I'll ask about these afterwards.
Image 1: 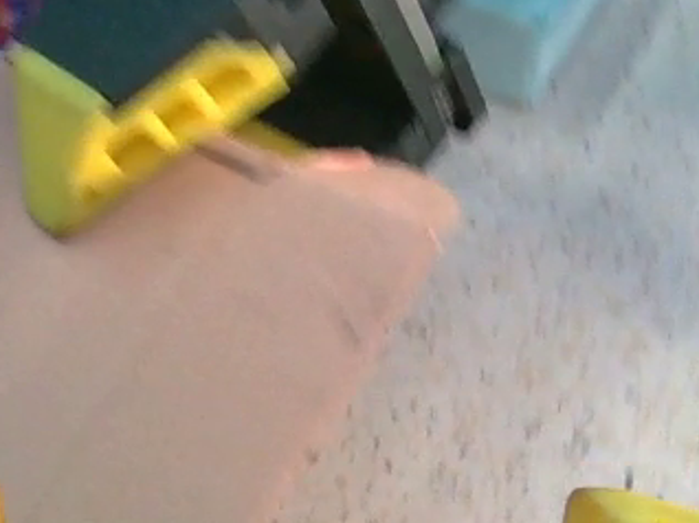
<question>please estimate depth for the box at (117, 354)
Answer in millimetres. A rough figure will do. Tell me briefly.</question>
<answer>It's about 164 mm away.</answer>
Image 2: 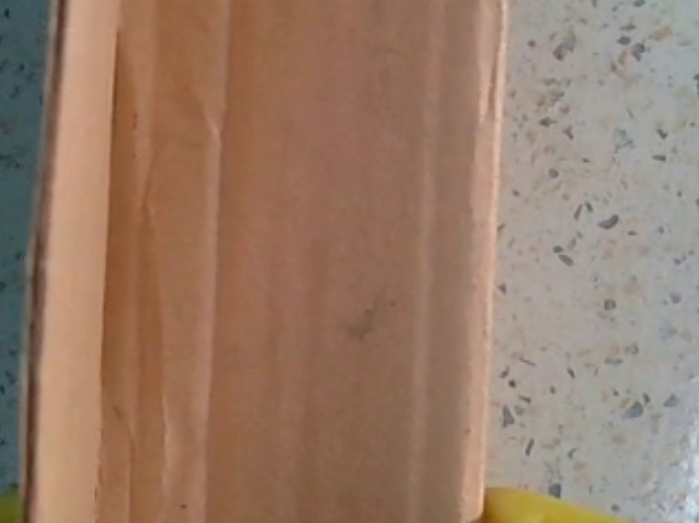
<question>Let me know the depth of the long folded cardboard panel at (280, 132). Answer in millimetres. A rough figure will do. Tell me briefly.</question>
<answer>About 80 mm from the camera.</answer>
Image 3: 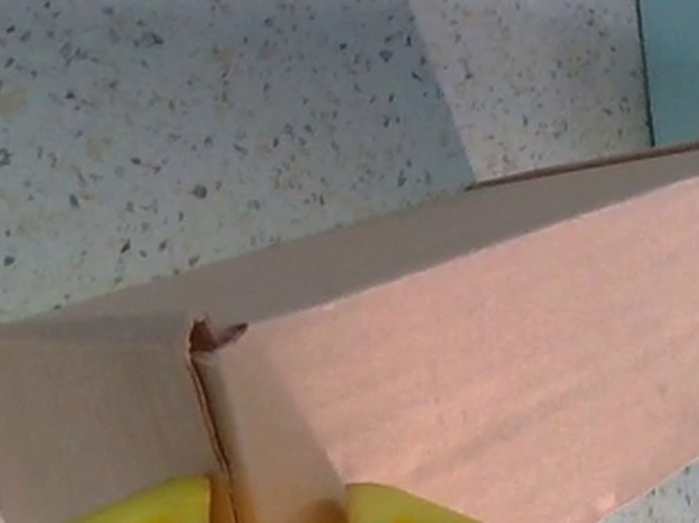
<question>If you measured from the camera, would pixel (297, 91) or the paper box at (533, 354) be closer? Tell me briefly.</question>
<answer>The paper box at (533, 354) is the nearer one.</answer>
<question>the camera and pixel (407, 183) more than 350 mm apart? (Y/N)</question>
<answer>N</answer>
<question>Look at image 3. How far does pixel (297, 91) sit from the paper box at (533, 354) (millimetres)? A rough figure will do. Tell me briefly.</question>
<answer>My estimate is 122 mm.</answer>
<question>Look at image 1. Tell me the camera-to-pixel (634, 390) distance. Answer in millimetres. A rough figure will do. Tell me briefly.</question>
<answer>The depth is 264 mm.</answer>
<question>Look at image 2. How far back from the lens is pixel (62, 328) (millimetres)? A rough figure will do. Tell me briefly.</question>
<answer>It's 67 mm away.</answer>
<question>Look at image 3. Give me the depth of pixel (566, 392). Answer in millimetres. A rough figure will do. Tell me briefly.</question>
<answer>Close to 119 mm.</answer>
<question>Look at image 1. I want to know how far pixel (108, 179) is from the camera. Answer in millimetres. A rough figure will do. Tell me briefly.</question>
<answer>Roughly 175 mm.</answer>
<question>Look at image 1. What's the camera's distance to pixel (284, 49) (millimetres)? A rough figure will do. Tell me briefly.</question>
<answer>Somewhere near 174 mm.</answer>
